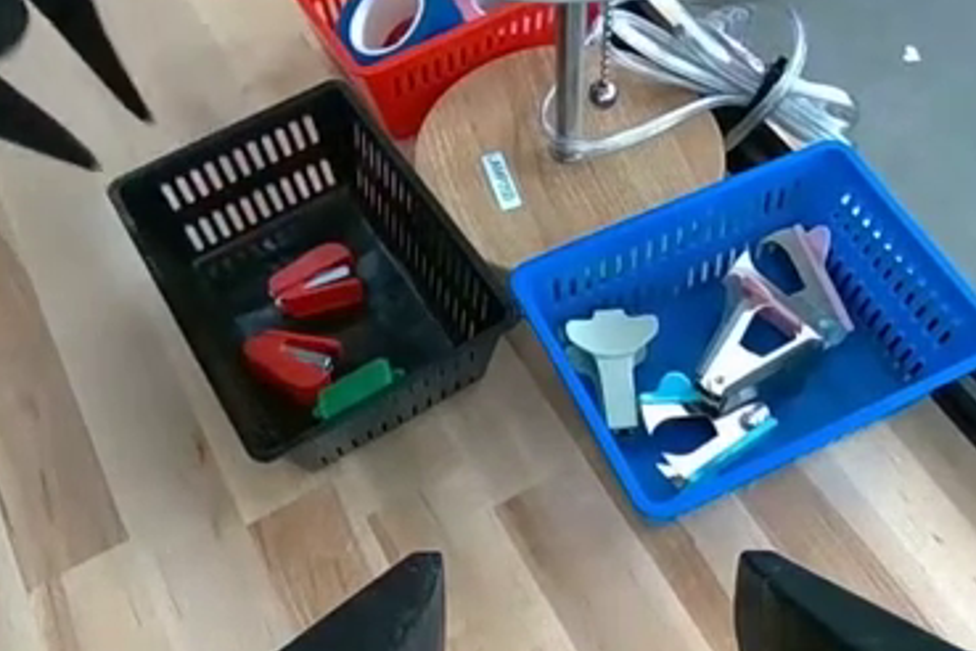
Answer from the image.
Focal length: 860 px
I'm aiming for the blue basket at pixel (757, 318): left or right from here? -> right
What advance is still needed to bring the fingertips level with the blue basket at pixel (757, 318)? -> 10.5in
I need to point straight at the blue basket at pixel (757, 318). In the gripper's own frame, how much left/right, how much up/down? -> right by 3.6in and down by 1.0in
